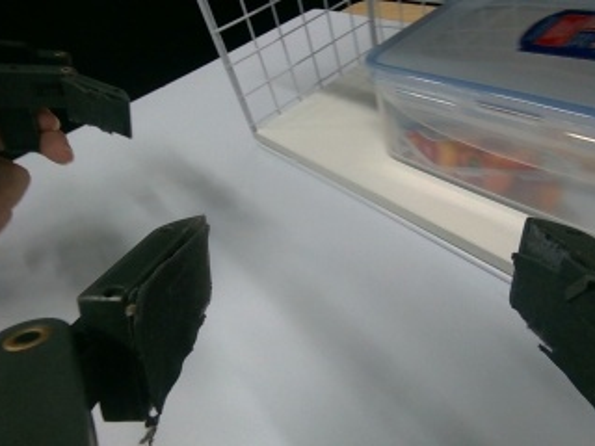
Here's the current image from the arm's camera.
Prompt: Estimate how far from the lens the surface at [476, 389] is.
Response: 6.6 inches

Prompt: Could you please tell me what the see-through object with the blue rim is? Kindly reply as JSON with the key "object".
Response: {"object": "plastic storage container with a lid"}

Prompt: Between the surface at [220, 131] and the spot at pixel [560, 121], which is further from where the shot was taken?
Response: the surface at [220, 131]

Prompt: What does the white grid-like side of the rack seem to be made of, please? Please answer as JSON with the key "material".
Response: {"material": "coated metal wire"}

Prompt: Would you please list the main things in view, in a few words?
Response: Lidded container, wire rack, white table, dark grippers, someone's fingers

